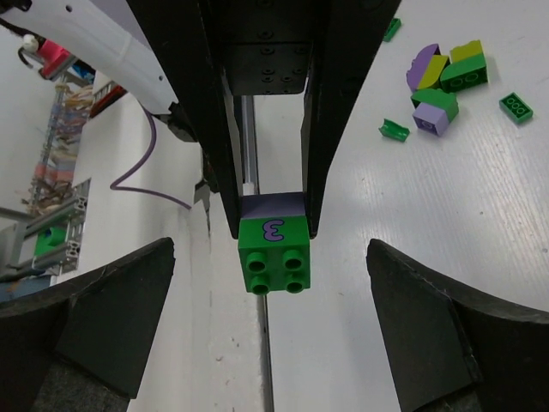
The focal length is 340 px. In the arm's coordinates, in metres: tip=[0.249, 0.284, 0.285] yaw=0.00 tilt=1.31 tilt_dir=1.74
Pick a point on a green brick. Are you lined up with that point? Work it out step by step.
Green brick: pixel (273, 244)
Where the gripper would land, going straight down: (269, 245)
Gap right in the image ~ 0.004 m
Gap up in the image ~ -0.001 m
Image right, in the arm's axes = (cos(yaw), sin(yaw)) = (cos(0.00), sin(0.00)) = (1.000, 0.000)
Image up, in the arm's axes = (-sin(yaw), cos(yaw)) = (0.000, 1.000)
Move = gap right * image right + gap up * image up = 0.004 * (1.000, 0.000) + (-0.001) * (0.000, 1.000) = (0.004, -0.001) m
Target = tip + move = (0.249, 0.284) + (0.004, -0.001) = (0.253, 0.283) m
Distance to move = sqrt(0.004**2 + (-0.001)**2) = 0.004 m
Lined up (within 0.02 m)? 0.004 < 0.02, so yes
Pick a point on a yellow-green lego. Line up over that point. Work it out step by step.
Yellow-green lego: pixel (439, 62)
Where the gripper would land, going straight down: (269, 245)
Gap right in the image ~ 0.076 m
Gap up in the image ~ 0.268 m
Image right, in the arm's axes = (cos(yaw), sin(yaw)) = (cos(0.00), sin(0.00)) = (1.000, 0.000)
Image up, in the arm's axes = (-sin(yaw), cos(yaw)) = (0.000, 1.000)
Move = gap right * image right + gap up * image up = 0.076 * (1.000, 0.000) + 0.268 * (0.000, 1.000) = (0.076, 0.268) m
Target = tip + move = (0.249, 0.284) + (0.076, 0.268) = (0.325, 0.552) m
Distance to move = sqrt(0.076**2 + 0.268**2) = 0.279 m
Lined up already (within 0.02 m)? 0.279 >= 0.02, so no
